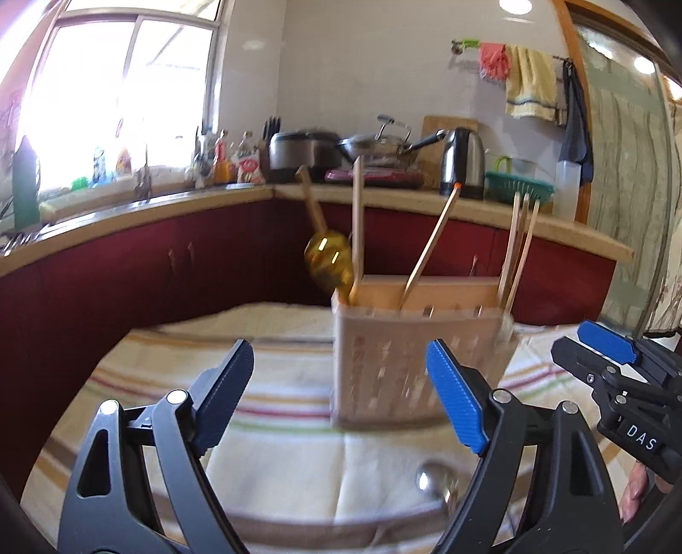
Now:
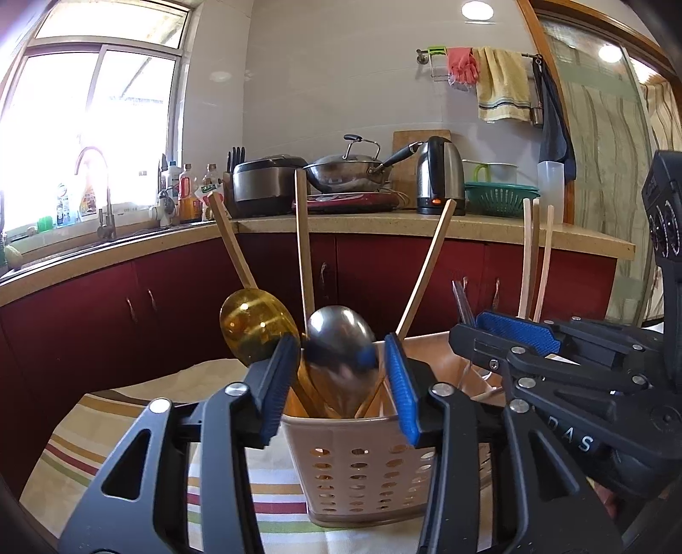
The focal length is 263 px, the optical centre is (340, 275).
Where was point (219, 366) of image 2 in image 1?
[257, 309]
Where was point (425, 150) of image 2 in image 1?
[451, 139]
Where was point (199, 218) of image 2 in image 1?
[234, 182]
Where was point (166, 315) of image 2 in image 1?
[202, 267]
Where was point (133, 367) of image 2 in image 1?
[167, 314]
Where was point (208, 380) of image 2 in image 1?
[246, 320]
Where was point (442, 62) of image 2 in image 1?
[475, 55]
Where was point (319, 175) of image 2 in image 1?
[352, 151]
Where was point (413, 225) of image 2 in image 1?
[434, 205]
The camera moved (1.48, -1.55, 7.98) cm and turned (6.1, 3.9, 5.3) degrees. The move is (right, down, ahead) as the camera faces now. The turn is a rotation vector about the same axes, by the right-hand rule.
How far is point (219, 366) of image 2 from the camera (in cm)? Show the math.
Match in image 1: (257, 309)
Lens distortion: too large to triangulate
Estimated depth ≈ 37.3 cm
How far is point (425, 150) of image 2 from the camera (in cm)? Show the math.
Match in image 1: (451, 139)
Lens distortion: too large to triangulate
Estimated depth ≈ 61.4 cm
